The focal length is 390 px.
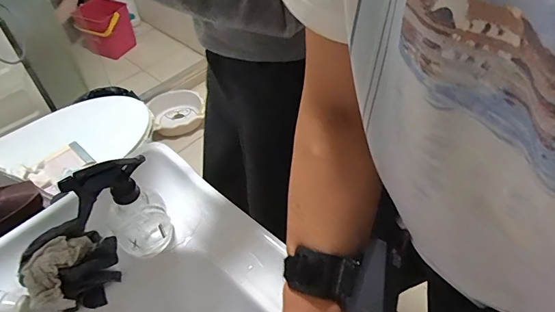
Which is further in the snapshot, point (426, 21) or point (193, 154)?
point (193, 154)

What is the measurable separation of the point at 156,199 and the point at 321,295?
0.990ft

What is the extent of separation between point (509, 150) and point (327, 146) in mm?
148

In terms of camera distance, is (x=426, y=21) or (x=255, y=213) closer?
(x=426, y=21)

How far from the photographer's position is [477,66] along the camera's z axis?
191 millimetres

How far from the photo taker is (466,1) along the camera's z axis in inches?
6.83

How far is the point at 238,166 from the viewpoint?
0.918m

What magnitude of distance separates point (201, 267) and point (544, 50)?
0.460m

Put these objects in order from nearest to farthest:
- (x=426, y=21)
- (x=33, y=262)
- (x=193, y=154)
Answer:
(x=426, y=21) → (x=33, y=262) → (x=193, y=154)

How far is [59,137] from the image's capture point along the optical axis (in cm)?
129.6

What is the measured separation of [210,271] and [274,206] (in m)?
0.220

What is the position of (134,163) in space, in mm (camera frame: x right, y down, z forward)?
(-163, 9, 451)

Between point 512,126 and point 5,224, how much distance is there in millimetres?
639

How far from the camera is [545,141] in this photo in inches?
6.72

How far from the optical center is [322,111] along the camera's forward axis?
33.2 centimetres

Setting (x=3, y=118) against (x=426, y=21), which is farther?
(x=3, y=118)

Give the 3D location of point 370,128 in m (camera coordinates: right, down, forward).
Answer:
(0.066, -0.020, 0.279)

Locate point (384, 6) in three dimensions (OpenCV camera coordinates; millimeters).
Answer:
(59, -82, 218)

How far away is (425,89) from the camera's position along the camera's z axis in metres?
0.204

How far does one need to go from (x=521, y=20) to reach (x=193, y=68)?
204.0 centimetres

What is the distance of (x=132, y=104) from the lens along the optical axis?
137.9 cm

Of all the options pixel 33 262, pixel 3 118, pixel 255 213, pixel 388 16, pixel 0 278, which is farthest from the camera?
pixel 3 118

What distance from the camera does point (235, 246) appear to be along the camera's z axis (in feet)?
1.747
